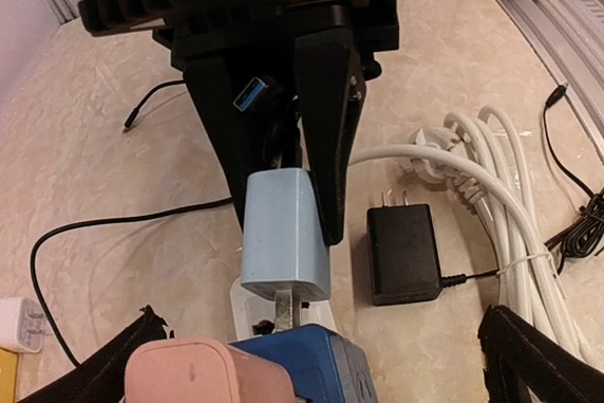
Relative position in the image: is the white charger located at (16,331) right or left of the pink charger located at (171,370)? Left
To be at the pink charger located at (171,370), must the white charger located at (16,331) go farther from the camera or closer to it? Closer
